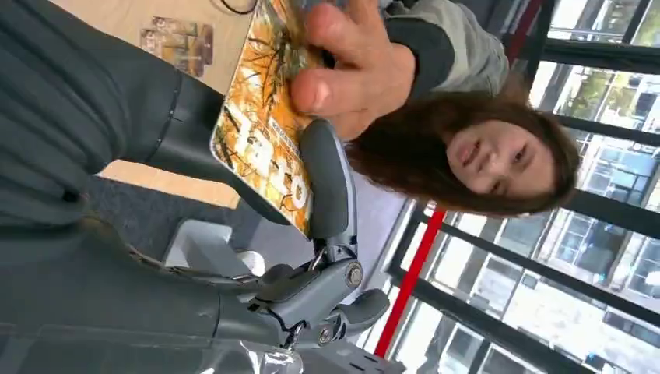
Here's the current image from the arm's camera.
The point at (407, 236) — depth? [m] 3.68
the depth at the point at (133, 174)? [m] 0.47
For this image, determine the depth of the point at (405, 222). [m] 3.64
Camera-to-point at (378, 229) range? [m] 3.28
